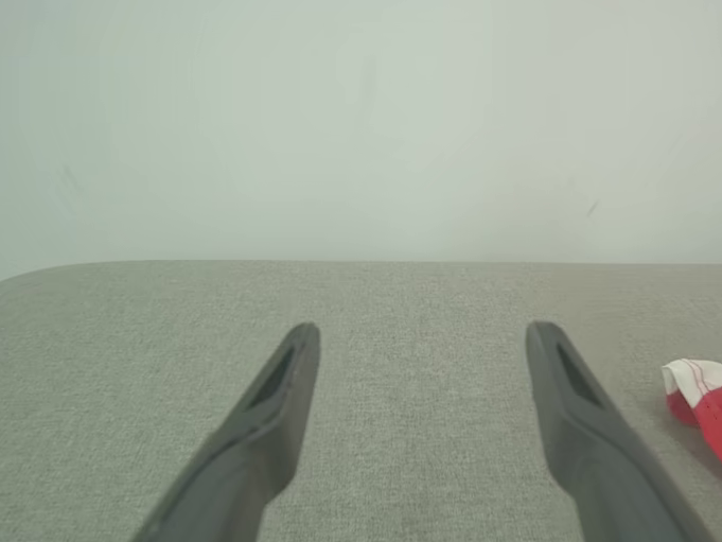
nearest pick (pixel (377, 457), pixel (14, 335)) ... pixel (377, 457)
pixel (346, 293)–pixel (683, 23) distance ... 0.453 m
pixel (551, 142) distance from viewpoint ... 0.579 m
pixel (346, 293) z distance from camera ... 0.407 m
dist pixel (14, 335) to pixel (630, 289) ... 0.464 m
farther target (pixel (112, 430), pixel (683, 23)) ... pixel (683, 23)
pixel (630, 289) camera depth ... 0.409 m
